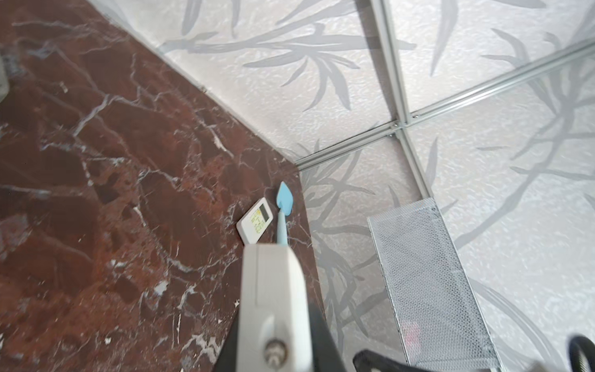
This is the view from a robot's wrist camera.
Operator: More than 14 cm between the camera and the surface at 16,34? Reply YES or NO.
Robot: YES
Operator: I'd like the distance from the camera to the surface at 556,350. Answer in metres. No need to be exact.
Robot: ~0.64 m
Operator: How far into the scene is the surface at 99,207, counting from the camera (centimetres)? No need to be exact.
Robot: ~30 cm
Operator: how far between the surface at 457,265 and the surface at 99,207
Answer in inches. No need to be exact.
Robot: ~30 in
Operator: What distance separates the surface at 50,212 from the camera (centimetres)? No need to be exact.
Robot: ~26 cm
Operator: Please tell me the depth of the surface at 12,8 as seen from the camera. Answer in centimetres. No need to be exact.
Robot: ~27 cm
